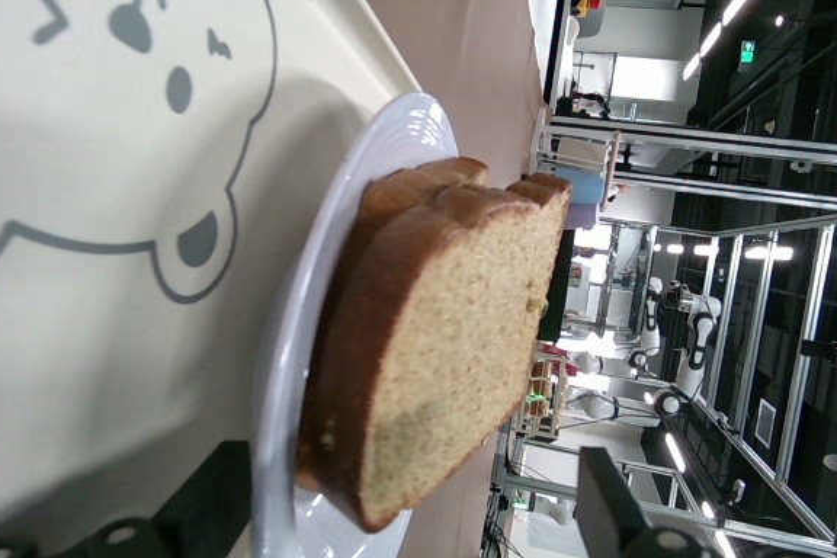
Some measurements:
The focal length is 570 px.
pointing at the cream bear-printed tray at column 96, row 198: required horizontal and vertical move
6 centimetres left and 8 centimetres up should do it.
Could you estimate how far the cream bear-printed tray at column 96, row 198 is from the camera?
12 centimetres, roughly.
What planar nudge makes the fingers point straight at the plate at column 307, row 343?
It needs 3 centimetres left and 4 centimetres up.
